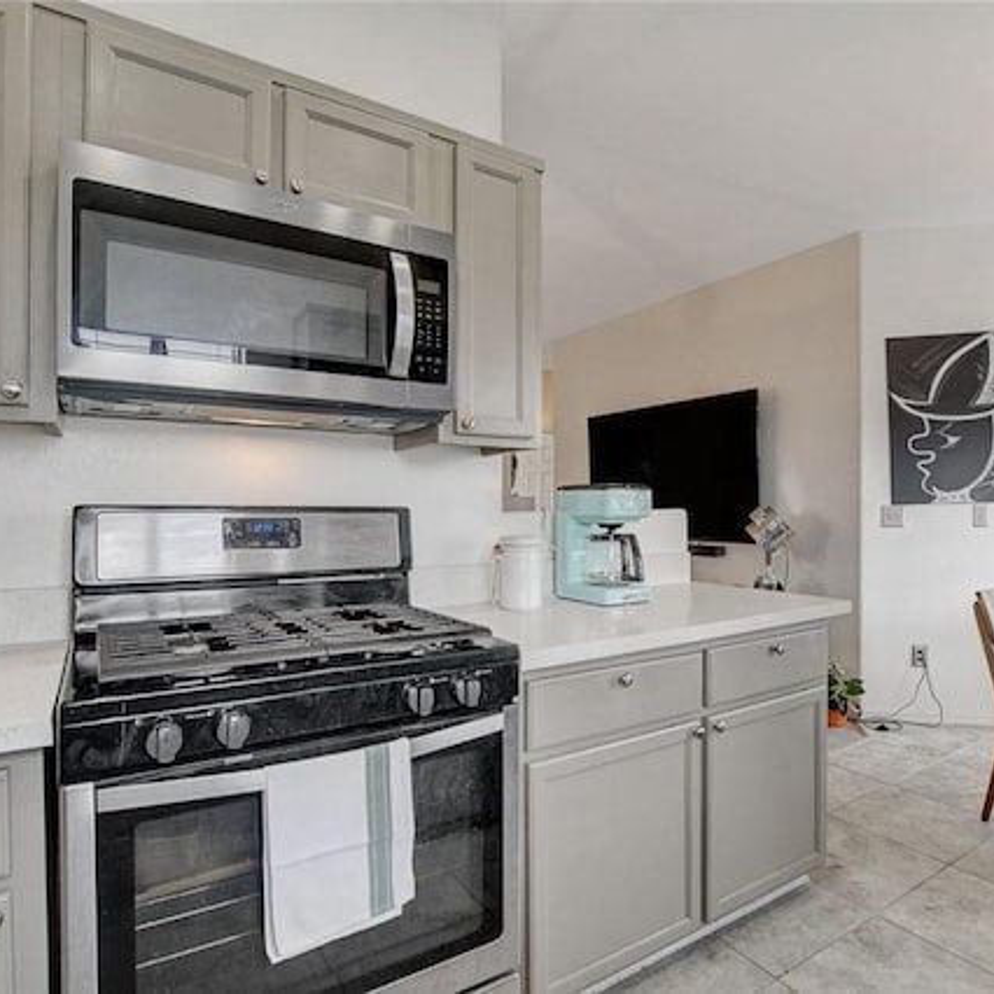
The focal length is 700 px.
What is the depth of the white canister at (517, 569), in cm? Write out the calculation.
Edges: (520, 535), (520, 611)
Physical size: about 22.3 cm
Size in the image = 611 - 535 = 76 px
Depth = focal length * physical size / size in the image = 700 * 22.3 / 76 = 205.4 cm
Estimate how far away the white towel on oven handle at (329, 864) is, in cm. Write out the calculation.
Edges: (405, 738), (271, 962)
Physical size: about 46.5 cm
Size in the image = sqrt((405 - 271)^2 + (962 - 738)^2) = 261 px
Depth = focal length * physical size / size in the image = 700 * 46.5 / 261 = 124.7 cm
